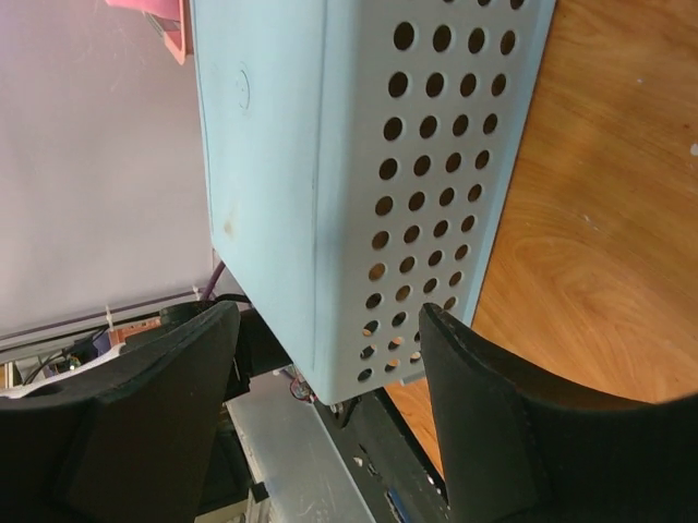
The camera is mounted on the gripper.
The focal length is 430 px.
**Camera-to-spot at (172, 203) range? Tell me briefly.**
I'd say 614 mm.

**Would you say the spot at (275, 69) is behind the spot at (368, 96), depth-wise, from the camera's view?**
yes

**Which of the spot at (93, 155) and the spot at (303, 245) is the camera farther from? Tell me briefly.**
Probably the spot at (93, 155).

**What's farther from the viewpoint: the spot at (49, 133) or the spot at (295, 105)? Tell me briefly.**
The spot at (49, 133), by depth.

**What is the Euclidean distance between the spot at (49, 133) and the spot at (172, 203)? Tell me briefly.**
174 mm or so.

